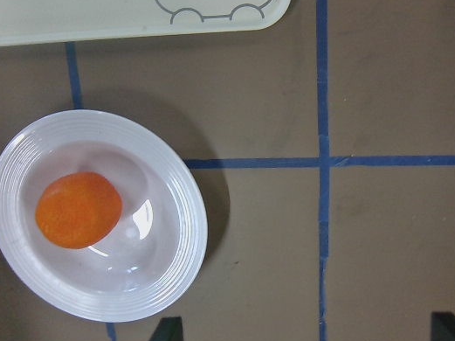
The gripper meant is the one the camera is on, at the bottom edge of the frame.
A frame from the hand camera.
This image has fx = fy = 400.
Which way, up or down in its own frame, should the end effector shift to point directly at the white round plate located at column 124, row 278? down
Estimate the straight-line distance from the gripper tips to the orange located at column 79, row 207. 278 millimetres
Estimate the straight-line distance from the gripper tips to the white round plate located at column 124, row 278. 329 millimetres
